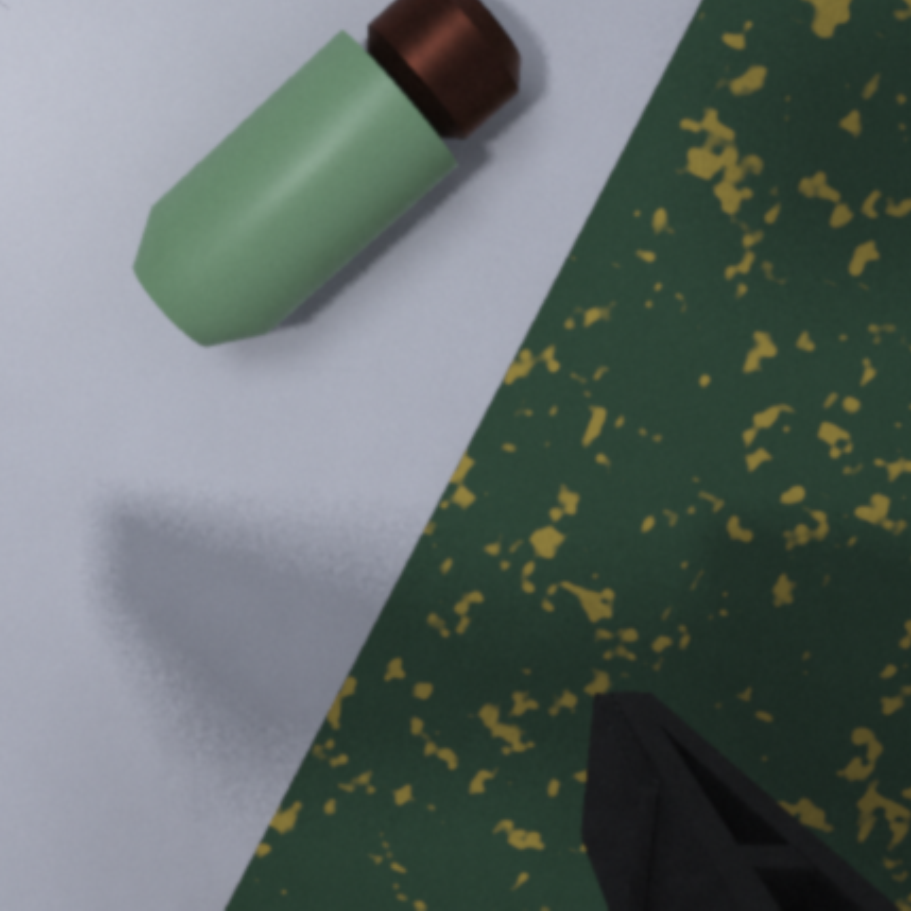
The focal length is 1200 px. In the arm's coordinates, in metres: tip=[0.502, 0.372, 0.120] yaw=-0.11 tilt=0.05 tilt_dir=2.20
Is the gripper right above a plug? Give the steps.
Plug: pixel (325, 164)
Where the gripper would land: (228, 505)
Error right in the picture: about 0.013 m
Error up in the picture: about 0.050 m
Picture right, in the arm's axes = (cos(yaw), sin(yaw)) = (cos(-0.11), sin(-0.11)) = (0.994, -0.110)
Picture up, in the arm's axes = (-sin(yaw), cos(yaw)) = (0.110, 0.994)
Move = error right * picture right + error up * picture up = 0.013 * (0.994, -0.110) + 0.050 * (0.110, 0.994) = (0.018, 0.048) m
Target = tip + move = (0.502, 0.372) + (0.018, 0.048) = (0.520, 0.420) m
Length of the move = sqrt(0.018^2 + 0.048^2) = 0.051 m
Lined up (within 0.02 m)? 0.051 >= 0.02, so no
